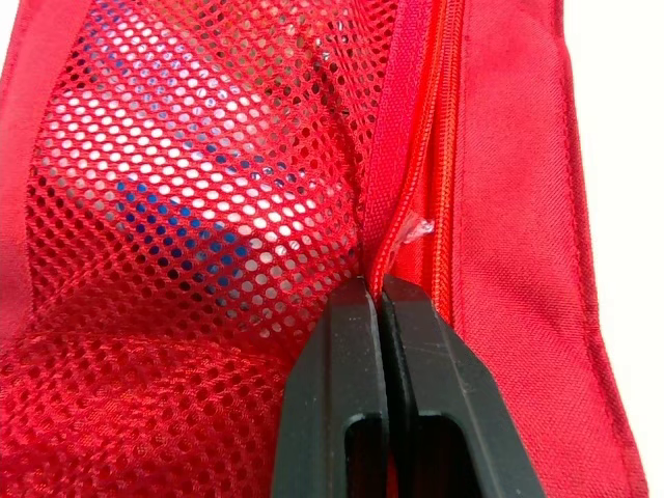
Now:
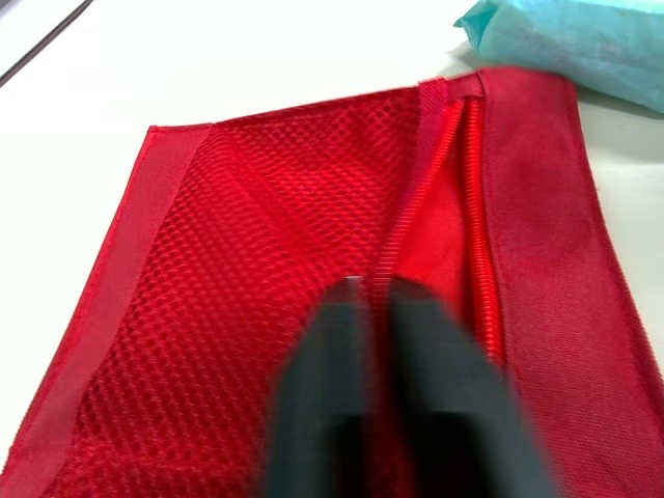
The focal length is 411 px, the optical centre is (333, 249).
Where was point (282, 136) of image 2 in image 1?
out of view
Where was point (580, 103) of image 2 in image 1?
out of view
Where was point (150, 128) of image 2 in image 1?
out of view
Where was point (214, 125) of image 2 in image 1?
out of view
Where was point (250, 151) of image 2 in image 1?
out of view
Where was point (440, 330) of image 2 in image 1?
on the gripper
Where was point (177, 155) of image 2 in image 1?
out of view
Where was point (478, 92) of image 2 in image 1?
out of view
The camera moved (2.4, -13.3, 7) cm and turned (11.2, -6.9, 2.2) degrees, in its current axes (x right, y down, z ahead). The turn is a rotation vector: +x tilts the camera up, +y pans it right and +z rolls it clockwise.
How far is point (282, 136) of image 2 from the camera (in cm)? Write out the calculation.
Match in image 1: out of view, so can't triangulate
Estimated depth ≈ 15.5 cm
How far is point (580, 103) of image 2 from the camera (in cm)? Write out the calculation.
Match in image 1: out of view, so can't triangulate
Estimated depth ≈ 14.7 cm
